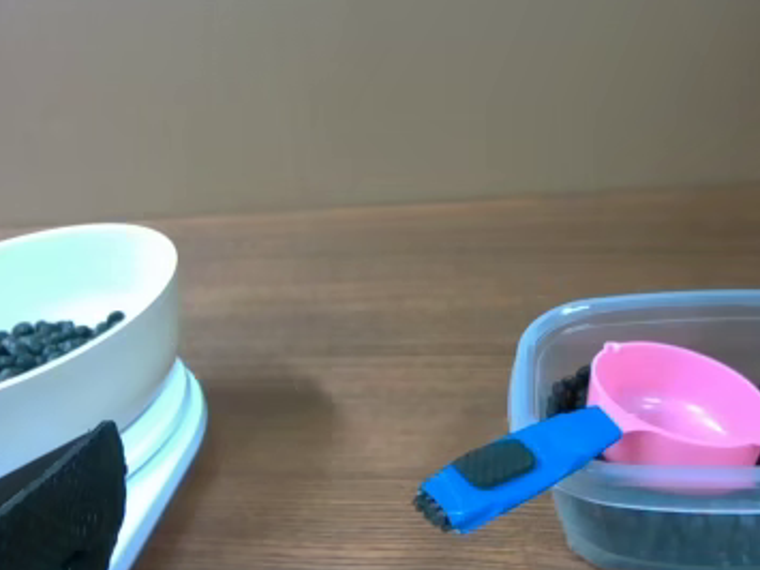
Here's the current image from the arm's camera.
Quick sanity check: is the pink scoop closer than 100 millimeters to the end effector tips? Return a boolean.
false

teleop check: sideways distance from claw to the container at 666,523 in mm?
right 73 millimeters

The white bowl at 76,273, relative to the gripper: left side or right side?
left

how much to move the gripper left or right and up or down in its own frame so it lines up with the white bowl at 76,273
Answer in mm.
left 235 millimeters, then down 133 millimeters

